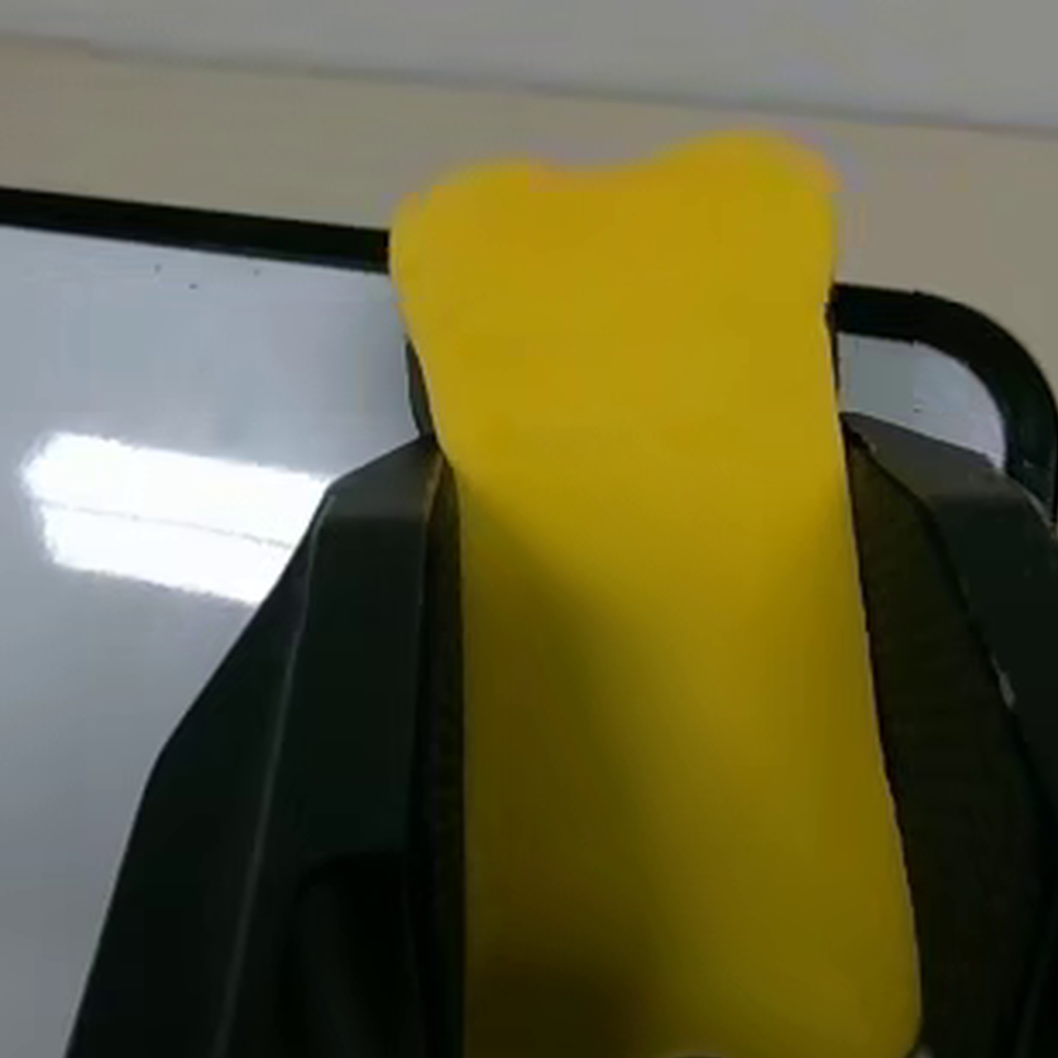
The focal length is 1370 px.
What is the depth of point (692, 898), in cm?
8.6
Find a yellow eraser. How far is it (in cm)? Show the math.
Position in the image: (657, 702)
Edge pixels: (614, 166), (698, 1055)
Size in the image = √((698 − 614)² + (1055 − 166)²) = 893 px
Physical size ≈ 6.3 cm
Distance from the camera = focal length × physical size ÷ size in the image = 1370 × 6.3 ÷ 893 = 9.7 cm
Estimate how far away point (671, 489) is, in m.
0.09
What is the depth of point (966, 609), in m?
0.07
